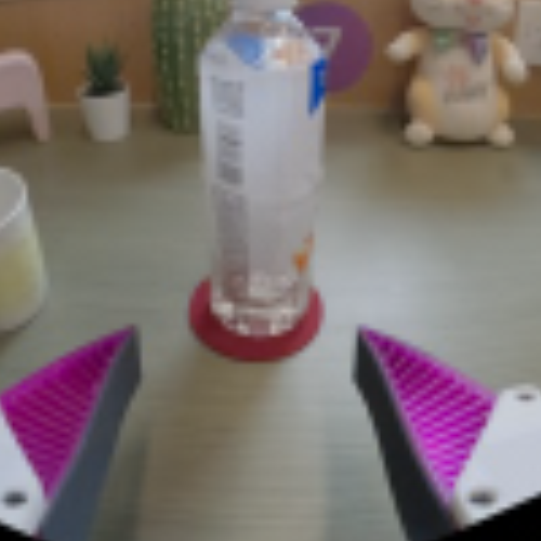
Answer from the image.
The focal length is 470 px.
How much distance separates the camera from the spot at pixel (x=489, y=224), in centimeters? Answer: 40.0 cm
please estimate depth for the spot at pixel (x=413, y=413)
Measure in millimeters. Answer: 112 mm
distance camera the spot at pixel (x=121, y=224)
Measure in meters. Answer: 0.390 m
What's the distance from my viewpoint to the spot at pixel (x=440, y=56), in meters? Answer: 0.456 m
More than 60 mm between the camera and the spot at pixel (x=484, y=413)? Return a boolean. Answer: true
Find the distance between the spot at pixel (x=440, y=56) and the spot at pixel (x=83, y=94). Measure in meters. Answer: 0.404 m
